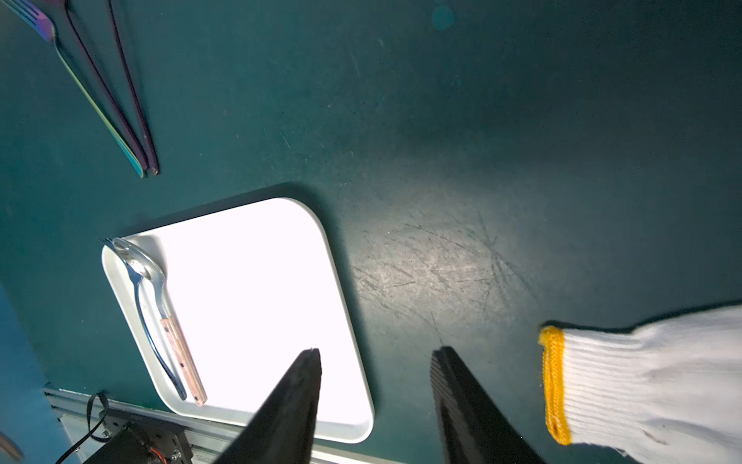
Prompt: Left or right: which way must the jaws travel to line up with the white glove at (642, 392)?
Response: right

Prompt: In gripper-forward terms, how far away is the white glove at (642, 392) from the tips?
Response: 39 millimeters

